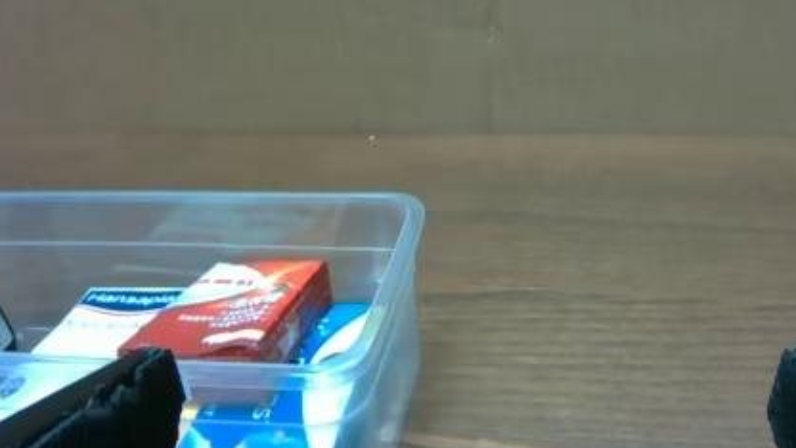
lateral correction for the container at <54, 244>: left
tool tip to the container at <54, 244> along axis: 24.9 cm
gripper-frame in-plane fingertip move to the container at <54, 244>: 25.6 cm to the left / 13.7 cm down
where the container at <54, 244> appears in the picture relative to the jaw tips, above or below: above
